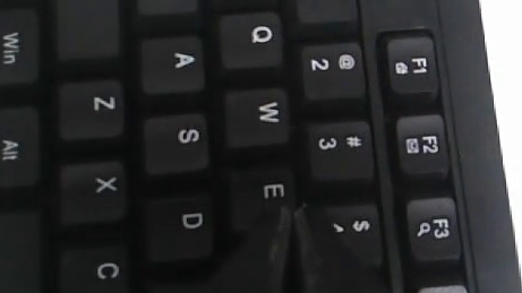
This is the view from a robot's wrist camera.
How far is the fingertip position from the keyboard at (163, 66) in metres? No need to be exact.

0.06 m away.

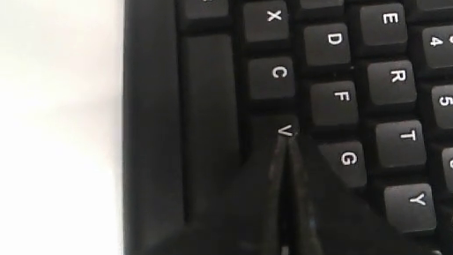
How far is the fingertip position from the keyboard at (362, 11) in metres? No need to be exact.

0.06 m away.

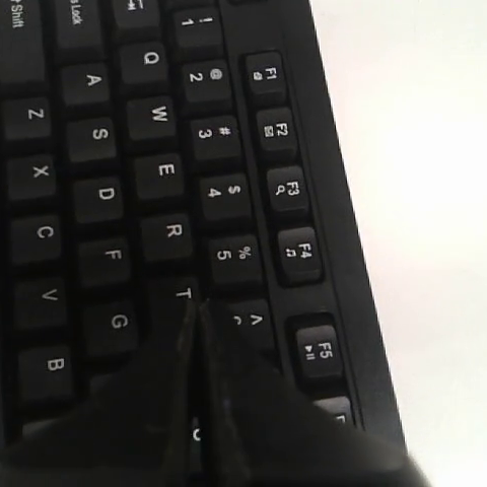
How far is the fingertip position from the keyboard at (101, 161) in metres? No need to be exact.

0.07 m away.

